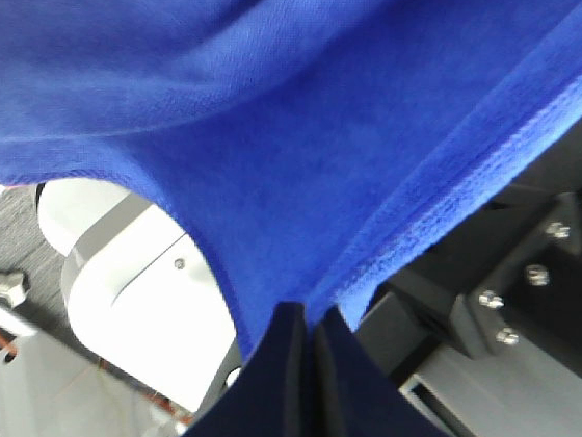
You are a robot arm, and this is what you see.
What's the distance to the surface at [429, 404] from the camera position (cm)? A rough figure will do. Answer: about 38 centimetres
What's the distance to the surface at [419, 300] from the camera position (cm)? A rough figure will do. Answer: about 29 centimetres
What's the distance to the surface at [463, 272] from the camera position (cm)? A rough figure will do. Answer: about 27 centimetres
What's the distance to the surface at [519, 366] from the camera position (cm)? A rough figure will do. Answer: about 33 centimetres
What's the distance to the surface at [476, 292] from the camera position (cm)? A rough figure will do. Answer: about 25 centimetres
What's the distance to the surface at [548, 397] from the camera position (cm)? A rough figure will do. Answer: about 32 centimetres
